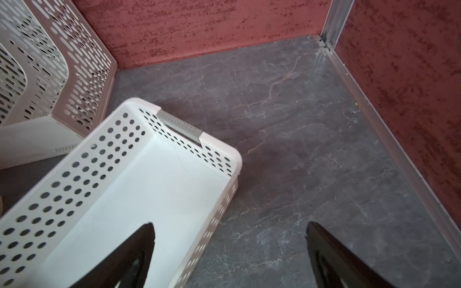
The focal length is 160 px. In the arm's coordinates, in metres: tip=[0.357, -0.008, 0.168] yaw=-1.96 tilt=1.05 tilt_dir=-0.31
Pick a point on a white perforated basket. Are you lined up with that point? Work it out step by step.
White perforated basket: at (234, 159)
Going straight down, the gripper lands at: (244, 245)
Offset right in the picture ~ -0.001 m
Offset up in the picture ~ 0.074 m
Picture right, in the arm's axes = (cos(yaw), sin(yaw)) = (cos(-1.96), sin(-1.96)) = (-0.379, -0.925)
Picture up, in the arm's axes = (-sin(yaw), cos(yaw)) = (0.925, -0.379)
Move = offset right * picture right + offset up * picture up = -0.001 * (-0.379, -0.925) + 0.074 * (0.925, -0.379) = (0.069, -0.027) m
New position = tip + move = (0.357, -0.008) + (0.069, -0.027) = (0.426, -0.035) m
Length of the move = sqrt(0.069**2 + (-0.027)**2) = 0.074 m
Lined up (within 0.02 m)? 0.074 >= 0.02, so no
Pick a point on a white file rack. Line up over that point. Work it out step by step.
White file rack: at (74, 62)
Going straight down, the gripper lands at: (244, 245)
Offset right in the picture ~ -0.307 m
Offset up in the picture ~ 0.280 m
Picture right, in the arm's axes = (cos(yaw), sin(yaw)) = (cos(-1.96), sin(-1.96)) = (-0.379, -0.925)
Picture up, in the arm's axes = (-sin(yaw), cos(yaw)) = (0.925, -0.379)
Move = offset right * picture right + offset up * picture up = -0.307 * (-0.379, -0.925) + 0.280 * (0.925, -0.379) = (0.375, 0.178) m
New position = tip + move = (0.357, -0.008) + (0.375, 0.178) = (0.732, 0.170) m
Length of the move = sqrt(0.375**2 + 0.178**2) = 0.415 m
Lined up already (within 0.02 m)? 0.415 >= 0.02, so no
